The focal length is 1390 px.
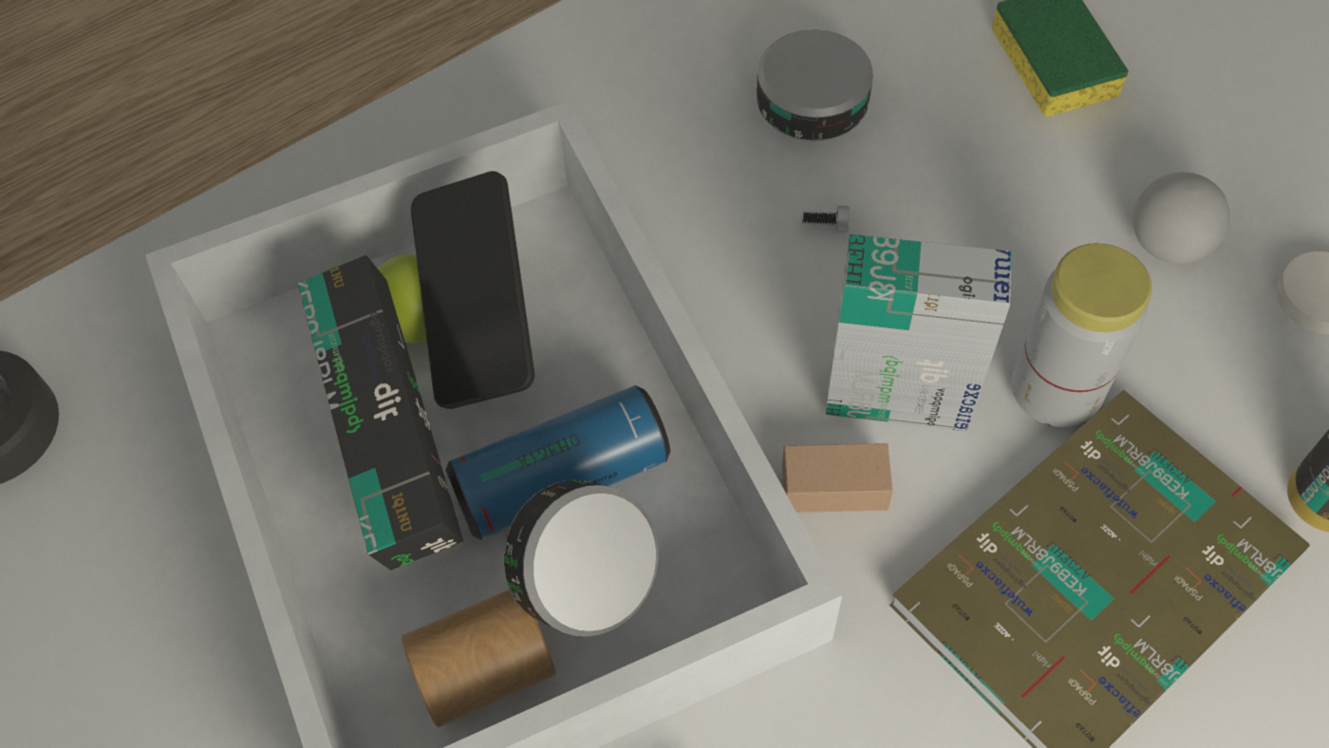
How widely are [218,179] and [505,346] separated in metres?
1.153

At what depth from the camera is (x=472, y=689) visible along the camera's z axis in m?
0.781

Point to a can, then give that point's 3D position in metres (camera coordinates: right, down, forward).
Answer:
(558,454), at (-0.065, 0.049, 0.846)

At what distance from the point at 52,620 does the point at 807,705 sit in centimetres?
46.8

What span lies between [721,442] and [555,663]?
167 mm

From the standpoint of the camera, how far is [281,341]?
3.130ft

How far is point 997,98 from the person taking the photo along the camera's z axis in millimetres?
1046

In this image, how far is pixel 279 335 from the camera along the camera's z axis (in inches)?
37.65

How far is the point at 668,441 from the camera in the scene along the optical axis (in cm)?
86.6

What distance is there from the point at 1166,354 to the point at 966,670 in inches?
10.66

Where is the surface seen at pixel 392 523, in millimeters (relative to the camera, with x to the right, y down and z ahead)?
(-157, 86, 799)

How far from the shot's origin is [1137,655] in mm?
808

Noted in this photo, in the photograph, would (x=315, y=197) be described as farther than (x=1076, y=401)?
Yes

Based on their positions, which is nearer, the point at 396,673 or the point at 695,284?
the point at 396,673

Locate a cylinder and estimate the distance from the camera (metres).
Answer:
[477,657], 0.780 metres

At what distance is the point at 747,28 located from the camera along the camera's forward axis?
3.572 feet

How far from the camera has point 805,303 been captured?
0.960 meters

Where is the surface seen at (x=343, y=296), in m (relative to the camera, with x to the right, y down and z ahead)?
(-0.200, -0.048, 0.864)

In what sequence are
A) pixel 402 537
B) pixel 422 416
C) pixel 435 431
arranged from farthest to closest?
1. pixel 435 431
2. pixel 422 416
3. pixel 402 537
